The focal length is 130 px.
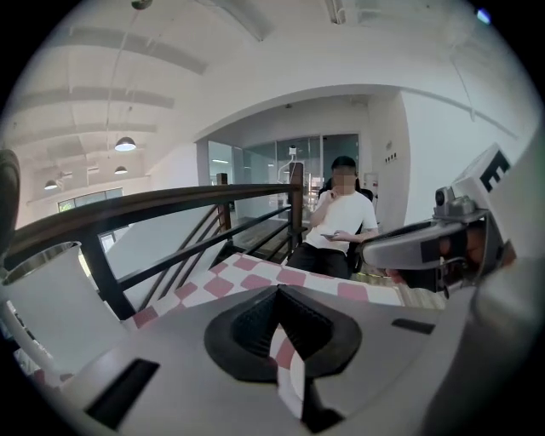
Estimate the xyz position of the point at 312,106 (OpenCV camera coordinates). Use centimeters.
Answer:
(92.5, -271.1, 240.2)

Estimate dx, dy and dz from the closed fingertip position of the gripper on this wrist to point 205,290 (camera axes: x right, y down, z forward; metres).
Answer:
(-0.204, 0.152, 0.205)

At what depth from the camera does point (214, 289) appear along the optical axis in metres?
0.322

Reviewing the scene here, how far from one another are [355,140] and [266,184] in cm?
297.6

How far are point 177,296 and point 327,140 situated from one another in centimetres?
368.4

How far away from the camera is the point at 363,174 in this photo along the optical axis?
2370 mm

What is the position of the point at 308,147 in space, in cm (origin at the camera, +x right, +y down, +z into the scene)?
(91.4, -190.3, 308.2)

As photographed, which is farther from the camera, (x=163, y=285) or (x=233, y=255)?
(x=163, y=285)

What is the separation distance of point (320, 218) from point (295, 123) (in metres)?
3.024

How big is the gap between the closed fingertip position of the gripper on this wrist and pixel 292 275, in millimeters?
306

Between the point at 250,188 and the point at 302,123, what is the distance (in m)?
3.143

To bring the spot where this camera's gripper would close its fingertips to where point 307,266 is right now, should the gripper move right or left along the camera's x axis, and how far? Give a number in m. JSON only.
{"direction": "right", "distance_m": 0.214}

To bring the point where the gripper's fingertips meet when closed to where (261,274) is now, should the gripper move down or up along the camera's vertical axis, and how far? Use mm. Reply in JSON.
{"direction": "down", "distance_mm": 125}

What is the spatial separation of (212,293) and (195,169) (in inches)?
124.27

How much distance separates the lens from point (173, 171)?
10.023ft

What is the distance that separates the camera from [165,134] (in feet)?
9.254

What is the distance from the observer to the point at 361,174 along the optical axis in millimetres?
2423

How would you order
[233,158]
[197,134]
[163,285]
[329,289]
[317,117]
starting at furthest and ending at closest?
[233,158] > [317,117] > [197,134] > [163,285] > [329,289]

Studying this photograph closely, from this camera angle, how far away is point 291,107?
2595 mm

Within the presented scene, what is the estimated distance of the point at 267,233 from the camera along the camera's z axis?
297.6 centimetres

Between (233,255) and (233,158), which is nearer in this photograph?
(233,255)

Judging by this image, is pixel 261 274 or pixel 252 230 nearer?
pixel 261 274

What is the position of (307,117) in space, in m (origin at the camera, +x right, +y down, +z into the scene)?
(0.827, -2.520, 2.611)

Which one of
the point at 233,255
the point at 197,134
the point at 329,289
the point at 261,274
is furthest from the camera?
the point at 197,134

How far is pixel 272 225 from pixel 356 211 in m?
2.849

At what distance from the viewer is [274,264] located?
0.447 meters

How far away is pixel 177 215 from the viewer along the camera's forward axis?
1631 mm
